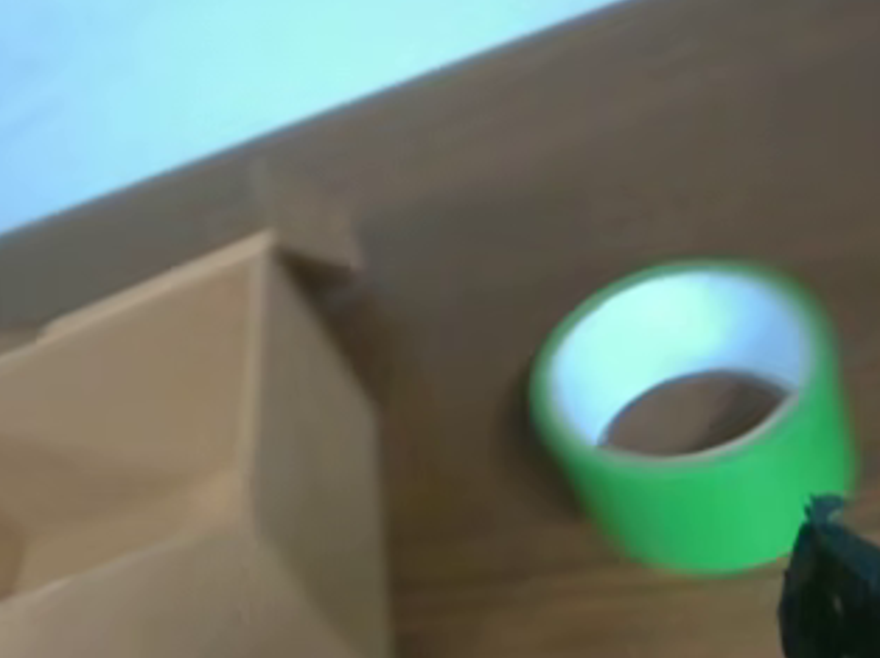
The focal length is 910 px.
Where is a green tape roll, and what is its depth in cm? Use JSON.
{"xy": [702, 511], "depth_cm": 26.1}
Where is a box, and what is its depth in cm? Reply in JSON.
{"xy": [116, 485], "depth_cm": 41.9}
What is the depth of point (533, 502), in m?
0.33
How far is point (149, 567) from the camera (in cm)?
25.2
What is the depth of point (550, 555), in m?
0.31
